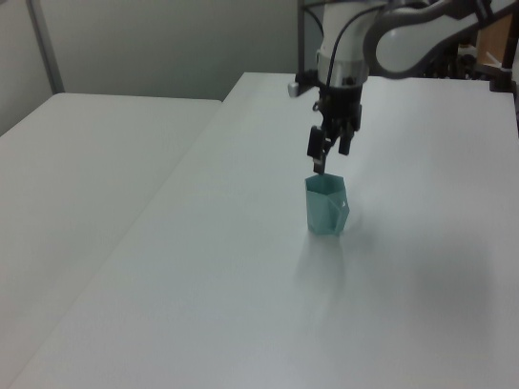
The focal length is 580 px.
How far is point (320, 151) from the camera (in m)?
1.058
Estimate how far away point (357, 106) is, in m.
1.044
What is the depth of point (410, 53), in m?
0.855
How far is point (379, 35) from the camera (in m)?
0.863
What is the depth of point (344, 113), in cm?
104.1
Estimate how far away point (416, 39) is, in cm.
84.5
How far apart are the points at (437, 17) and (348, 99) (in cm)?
22.4
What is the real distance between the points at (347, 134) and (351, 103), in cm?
11.9
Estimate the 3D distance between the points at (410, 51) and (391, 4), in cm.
12.2
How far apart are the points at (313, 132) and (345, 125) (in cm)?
8.3
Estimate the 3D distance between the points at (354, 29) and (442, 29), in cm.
15.2
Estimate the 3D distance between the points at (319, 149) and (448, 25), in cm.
30.5
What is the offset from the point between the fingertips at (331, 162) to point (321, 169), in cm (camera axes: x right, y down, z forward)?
-2.8, 1.7, -4.1
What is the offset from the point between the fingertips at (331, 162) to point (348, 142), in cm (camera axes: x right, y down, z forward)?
3.5, -4.0, 0.5
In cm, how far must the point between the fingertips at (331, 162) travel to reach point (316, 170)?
5.5
